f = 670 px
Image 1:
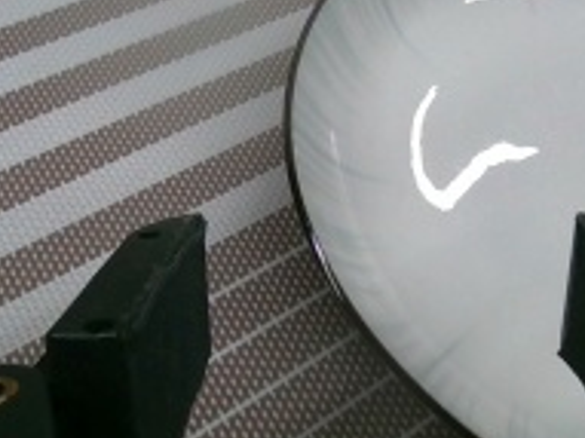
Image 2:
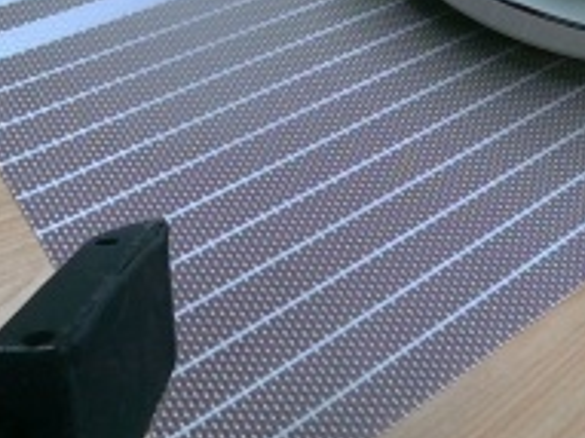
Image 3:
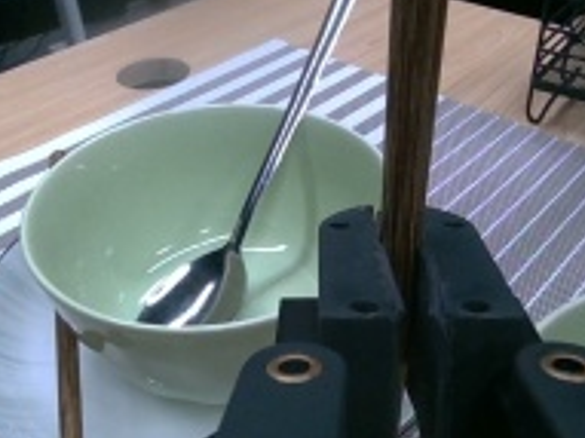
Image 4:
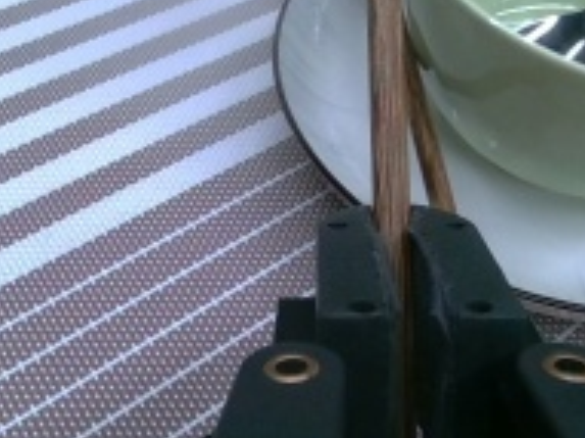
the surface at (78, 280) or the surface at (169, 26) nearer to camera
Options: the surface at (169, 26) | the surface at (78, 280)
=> the surface at (78, 280)
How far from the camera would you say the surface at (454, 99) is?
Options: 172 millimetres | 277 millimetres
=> 172 millimetres
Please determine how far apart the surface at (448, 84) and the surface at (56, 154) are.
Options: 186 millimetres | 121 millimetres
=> 121 millimetres
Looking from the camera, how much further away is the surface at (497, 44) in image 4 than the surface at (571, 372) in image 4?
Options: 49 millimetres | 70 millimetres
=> 70 millimetres
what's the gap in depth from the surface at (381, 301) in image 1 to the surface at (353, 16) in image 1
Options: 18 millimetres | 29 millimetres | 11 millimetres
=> 29 millimetres
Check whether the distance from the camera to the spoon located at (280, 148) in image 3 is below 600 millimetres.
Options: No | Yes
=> Yes
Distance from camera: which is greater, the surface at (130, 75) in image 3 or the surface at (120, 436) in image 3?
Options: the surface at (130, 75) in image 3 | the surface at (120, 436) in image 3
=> the surface at (130, 75) in image 3
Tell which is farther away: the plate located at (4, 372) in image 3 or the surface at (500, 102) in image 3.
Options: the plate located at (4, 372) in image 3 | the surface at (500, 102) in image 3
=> the surface at (500, 102) in image 3
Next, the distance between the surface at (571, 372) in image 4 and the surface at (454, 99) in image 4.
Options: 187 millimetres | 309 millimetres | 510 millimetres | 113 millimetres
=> 113 millimetres
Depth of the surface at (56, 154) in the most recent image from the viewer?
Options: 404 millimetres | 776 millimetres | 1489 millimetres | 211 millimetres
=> 211 millimetres
